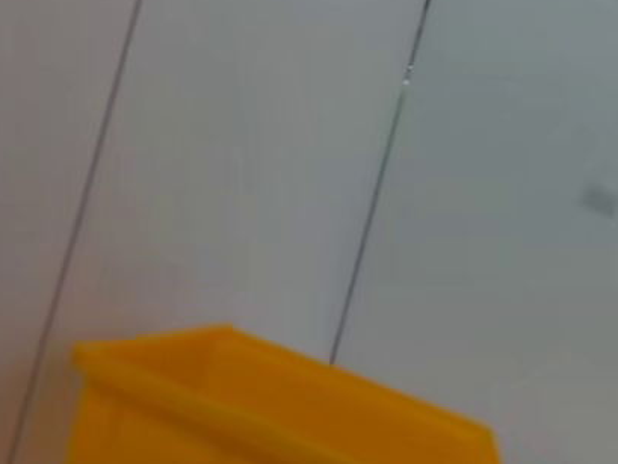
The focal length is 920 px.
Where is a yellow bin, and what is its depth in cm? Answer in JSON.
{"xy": [216, 405], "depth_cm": 44.0}
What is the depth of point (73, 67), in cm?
48.4
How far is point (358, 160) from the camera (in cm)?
79.7
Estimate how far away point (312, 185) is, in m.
0.73
